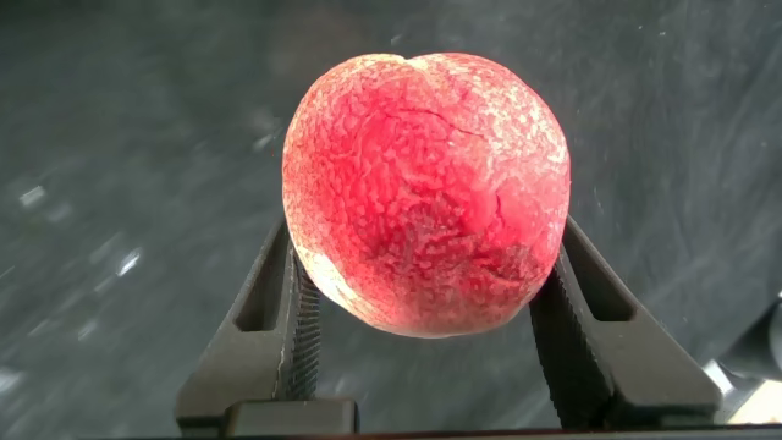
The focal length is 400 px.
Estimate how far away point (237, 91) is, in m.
0.15
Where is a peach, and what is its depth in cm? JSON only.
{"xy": [428, 158], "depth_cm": 6.6}
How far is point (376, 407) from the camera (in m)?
0.21
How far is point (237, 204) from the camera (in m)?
0.16
